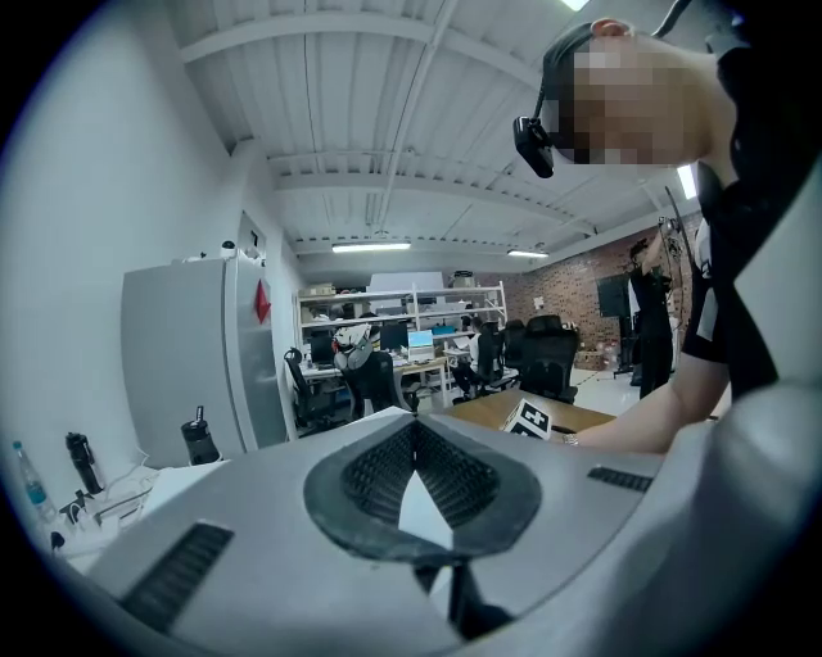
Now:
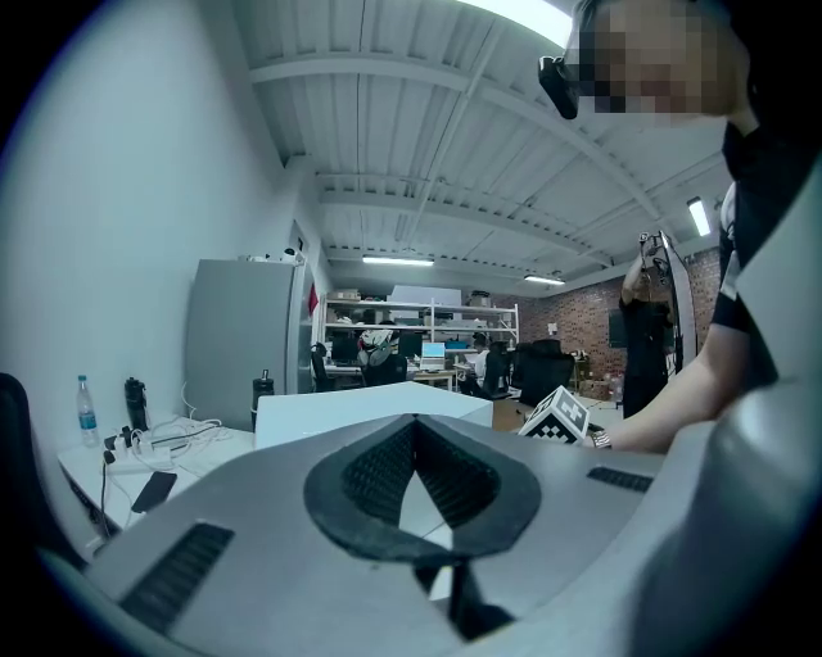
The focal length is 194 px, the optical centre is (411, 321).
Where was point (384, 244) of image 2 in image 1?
[355, 230]
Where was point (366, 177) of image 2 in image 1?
[325, 155]
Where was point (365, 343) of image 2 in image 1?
[340, 343]
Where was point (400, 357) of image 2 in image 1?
[383, 353]
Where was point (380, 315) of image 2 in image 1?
[360, 307]
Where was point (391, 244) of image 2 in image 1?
[362, 229]
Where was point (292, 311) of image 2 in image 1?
[227, 317]
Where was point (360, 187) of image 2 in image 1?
[319, 168]
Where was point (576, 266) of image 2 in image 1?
[559, 236]
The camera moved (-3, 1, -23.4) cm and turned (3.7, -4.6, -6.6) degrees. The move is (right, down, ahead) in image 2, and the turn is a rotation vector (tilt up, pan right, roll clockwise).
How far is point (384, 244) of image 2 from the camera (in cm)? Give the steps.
In image 1: (355, 230)
Lens distortion: small
Corrected for the turn = (355, 230) rotated by (-3.7, 4.6, 6.6) degrees = (382, 242)
Shift in x = 382 - 384 = -2 px, too small to triangulate
Depth by eye ≈ 340.0 cm
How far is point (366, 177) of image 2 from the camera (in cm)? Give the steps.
In image 1: (325, 155)
Lens distortion: too large to triangulate
Depth by eye ≈ 182.7 cm
